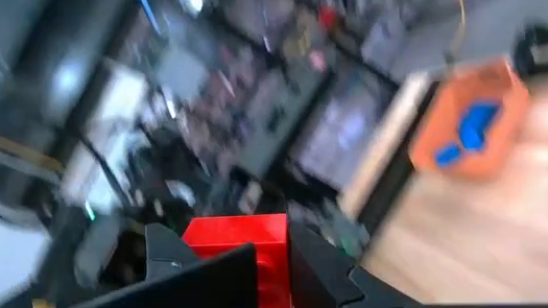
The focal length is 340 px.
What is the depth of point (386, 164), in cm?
62.7
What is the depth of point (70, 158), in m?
3.189
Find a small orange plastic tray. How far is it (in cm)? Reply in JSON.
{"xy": [487, 83], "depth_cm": 46.4}
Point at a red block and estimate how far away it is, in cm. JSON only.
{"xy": [260, 229], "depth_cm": 10.2}
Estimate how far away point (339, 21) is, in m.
2.077
